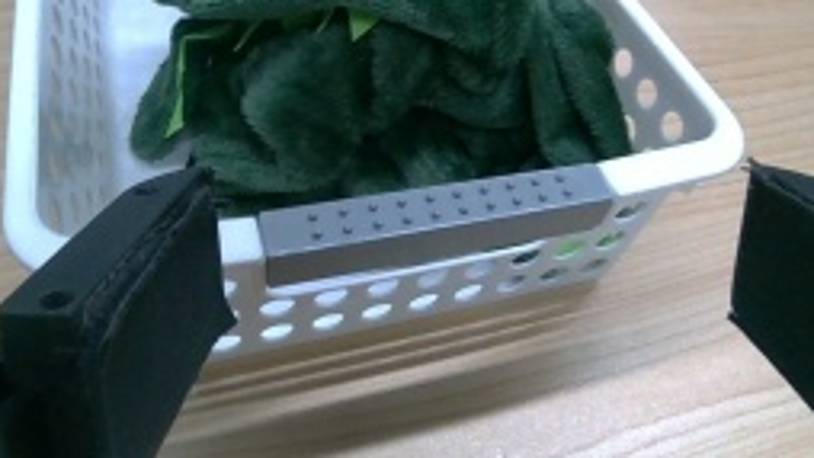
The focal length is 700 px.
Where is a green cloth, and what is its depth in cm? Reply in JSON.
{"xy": [379, 65], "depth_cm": 19.2}
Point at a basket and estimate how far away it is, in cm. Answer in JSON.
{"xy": [344, 267], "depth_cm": 14.7}
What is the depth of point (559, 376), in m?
0.21
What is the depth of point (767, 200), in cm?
9.1
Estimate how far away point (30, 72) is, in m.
0.16
